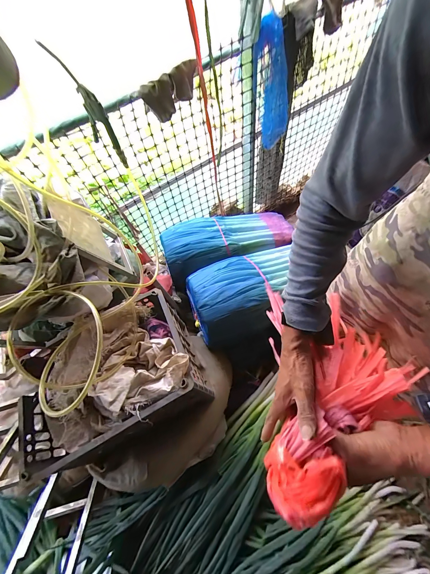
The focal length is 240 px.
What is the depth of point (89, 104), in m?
0.599
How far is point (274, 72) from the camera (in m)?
0.822
